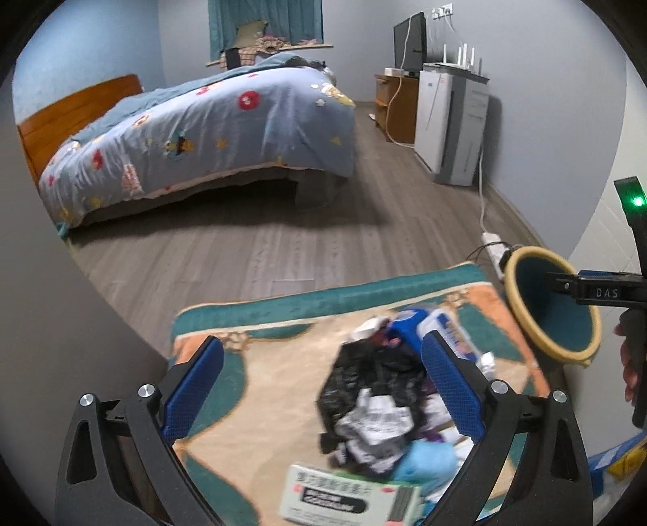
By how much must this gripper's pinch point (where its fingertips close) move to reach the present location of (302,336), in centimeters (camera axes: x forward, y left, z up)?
(19.2, 2.9, -5.7)

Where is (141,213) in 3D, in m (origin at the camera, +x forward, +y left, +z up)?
(1.060, 0.988, 0.290)

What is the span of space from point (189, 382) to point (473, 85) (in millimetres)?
1295

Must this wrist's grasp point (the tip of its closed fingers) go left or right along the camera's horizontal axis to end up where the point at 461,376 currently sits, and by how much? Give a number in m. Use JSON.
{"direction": "right", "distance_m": 0.051}

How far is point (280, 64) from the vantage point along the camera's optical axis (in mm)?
715

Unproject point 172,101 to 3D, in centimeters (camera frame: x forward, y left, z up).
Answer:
(75.6, 66.0, 72.3)

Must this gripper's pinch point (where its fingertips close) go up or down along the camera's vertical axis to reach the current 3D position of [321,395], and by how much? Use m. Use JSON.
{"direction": "down", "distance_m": 0.091}

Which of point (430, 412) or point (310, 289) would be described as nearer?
point (430, 412)

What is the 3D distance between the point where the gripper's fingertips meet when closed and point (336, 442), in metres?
0.146

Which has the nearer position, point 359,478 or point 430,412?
point 359,478

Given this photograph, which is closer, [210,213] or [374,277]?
[374,277]

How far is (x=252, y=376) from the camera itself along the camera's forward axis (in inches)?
11.27

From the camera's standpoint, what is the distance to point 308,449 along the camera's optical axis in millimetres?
224

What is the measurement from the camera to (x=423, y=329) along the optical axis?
0.262m

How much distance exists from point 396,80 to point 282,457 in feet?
6.106

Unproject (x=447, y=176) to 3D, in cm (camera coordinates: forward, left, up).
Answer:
(109.4, -62.3, 45.8)

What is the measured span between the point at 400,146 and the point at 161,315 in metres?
1.684

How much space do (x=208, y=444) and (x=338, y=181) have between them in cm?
93.3

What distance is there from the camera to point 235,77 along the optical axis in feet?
2.465

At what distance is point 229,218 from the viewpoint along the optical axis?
3.138 ft

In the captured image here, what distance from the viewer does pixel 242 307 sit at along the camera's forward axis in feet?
1.144

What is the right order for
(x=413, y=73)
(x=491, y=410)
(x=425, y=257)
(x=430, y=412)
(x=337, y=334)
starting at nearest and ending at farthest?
(x=491, y=410) < (x=430, y=412) < (x=337, y=334) < (x=425, y=257) < (x=413, y=73)

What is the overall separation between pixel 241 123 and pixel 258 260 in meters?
0.480

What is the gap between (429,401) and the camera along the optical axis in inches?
8.96

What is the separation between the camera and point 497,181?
94.2cm

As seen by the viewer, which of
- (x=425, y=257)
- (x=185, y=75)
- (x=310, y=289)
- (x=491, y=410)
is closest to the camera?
(x=491, y=410)

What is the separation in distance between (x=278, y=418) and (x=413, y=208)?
3.029 feet
